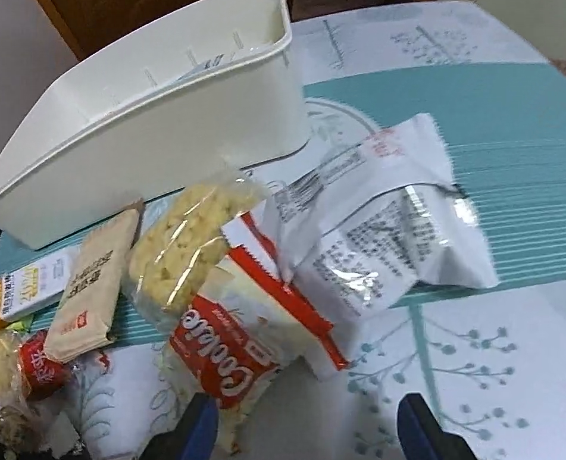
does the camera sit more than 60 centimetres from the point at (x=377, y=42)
no

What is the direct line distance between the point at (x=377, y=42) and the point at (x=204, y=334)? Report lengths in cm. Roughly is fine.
34 centimetres

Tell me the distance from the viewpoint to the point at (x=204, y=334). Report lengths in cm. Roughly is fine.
16 centimetres

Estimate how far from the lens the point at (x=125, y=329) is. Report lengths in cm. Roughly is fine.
21 centimetres

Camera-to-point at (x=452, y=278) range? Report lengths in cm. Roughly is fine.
14 centimetres

